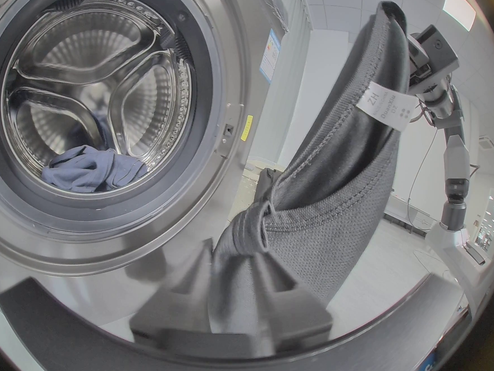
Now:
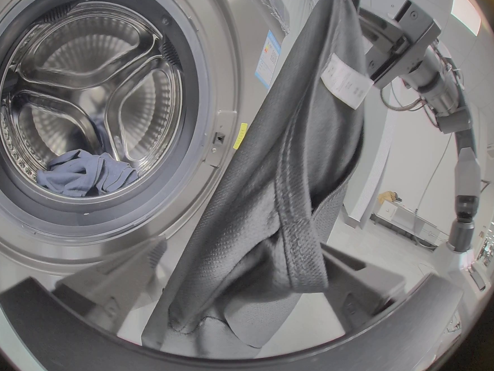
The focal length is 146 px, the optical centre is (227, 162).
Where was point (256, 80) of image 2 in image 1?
[260, 75]
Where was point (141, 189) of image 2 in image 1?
[153, 182]
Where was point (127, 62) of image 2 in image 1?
[129, 58]
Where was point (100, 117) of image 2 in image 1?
[101, 114]
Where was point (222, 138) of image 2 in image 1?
[231, 130]
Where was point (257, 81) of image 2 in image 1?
[261, 76]
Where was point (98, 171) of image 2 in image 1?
[109, 166]
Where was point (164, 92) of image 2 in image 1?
[164, 88]
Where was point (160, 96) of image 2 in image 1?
[160, 92]
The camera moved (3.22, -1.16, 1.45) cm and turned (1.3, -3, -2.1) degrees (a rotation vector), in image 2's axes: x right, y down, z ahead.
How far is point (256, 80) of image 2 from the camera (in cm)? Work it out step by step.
In image 1: (260, 75)
Lens distortion: too large to triangulate
Estimated depth ≈ 25.6 cm
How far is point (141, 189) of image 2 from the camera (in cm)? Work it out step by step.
In image 1: (153, 182)
Lens distortion: too large to triangulate
Estimated depth ≈ 23.0 cm
